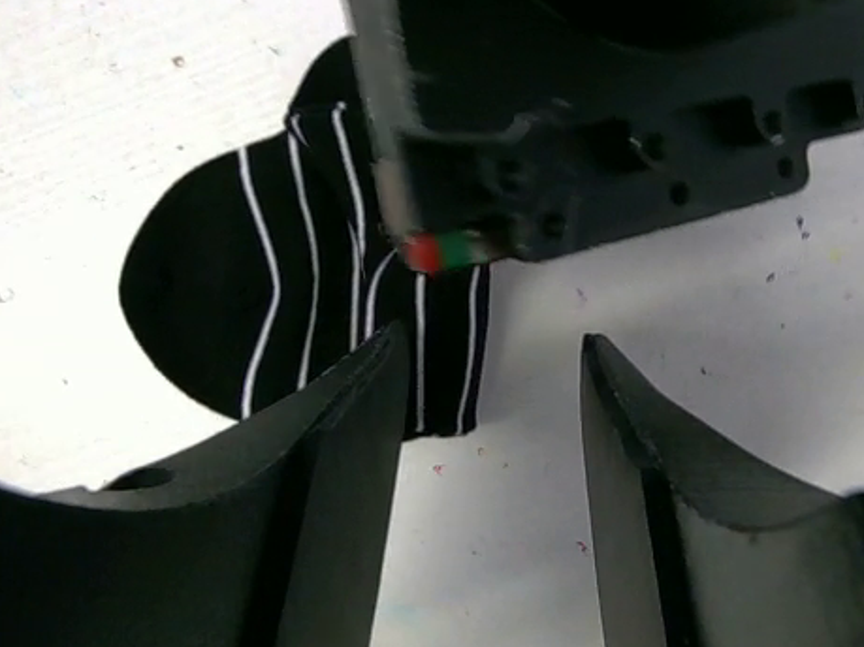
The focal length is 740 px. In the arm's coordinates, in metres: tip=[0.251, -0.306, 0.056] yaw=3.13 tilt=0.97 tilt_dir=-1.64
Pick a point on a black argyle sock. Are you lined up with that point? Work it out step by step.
Black argyle sock: at (264, 269)
Spot straight below the gripper: (485, 342)
Error right in the image ≈ -0.057 m
Error up in the image ≈ 0.018 m
Image right, in the arm's axes = (cos(yaw), sin(yaw)) = (cos(3.13), sin(3.13)) = (-1.000, 0.012)
Image up, in the arm's axes = (-sin(yaw), cos(yaw)) = (-0.012, -1.000)
Move = error right × image right + error up × image up = -0.057 × (-1.000, 0.012) + 0.018 × (-0.012, -1.000) = (0.057, -0.019) m
New position = tip + move = (0.251, -0.306) + (0.057, -0.019) = (0.308, -0.325) m
Length of the move = √(0.057² + (-0.019)²) = 0.060 m
Lined up (within 0.02 m)? 0.060 ≥ 0.02, so no
